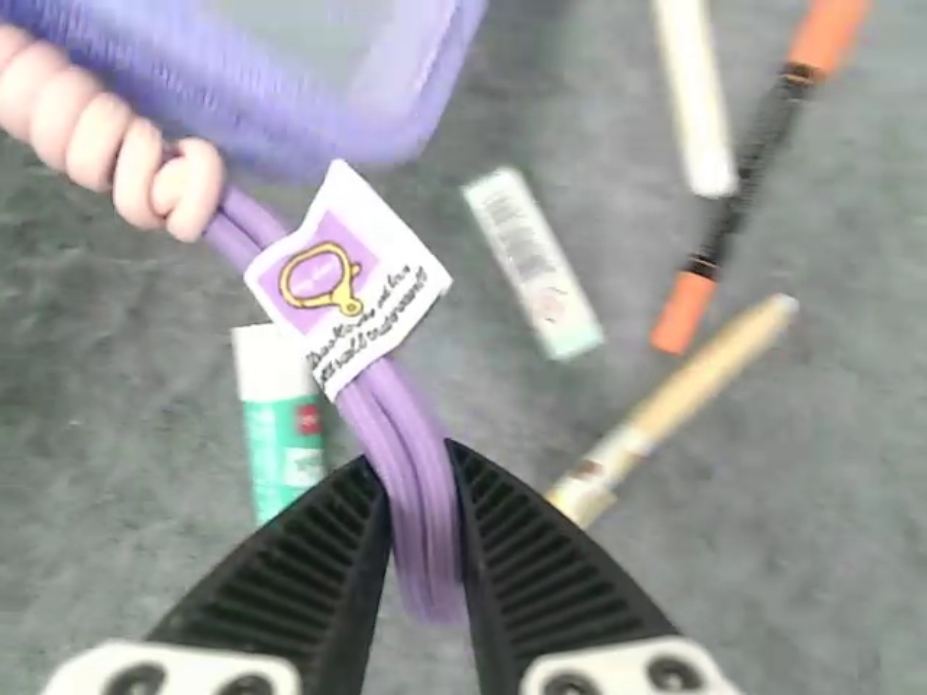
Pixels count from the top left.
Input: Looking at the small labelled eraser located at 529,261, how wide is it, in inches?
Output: Approximately 0.7 in
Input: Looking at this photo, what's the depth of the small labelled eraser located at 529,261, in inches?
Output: Approximately 7.5 in
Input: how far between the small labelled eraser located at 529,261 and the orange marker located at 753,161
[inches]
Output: Approximately 3.5 in
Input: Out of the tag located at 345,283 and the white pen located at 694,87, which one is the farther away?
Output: The white pen
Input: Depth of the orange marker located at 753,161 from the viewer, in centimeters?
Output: Approximately 21.7 cm
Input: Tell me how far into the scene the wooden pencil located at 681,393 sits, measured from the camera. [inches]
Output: Approximately 8.3 in
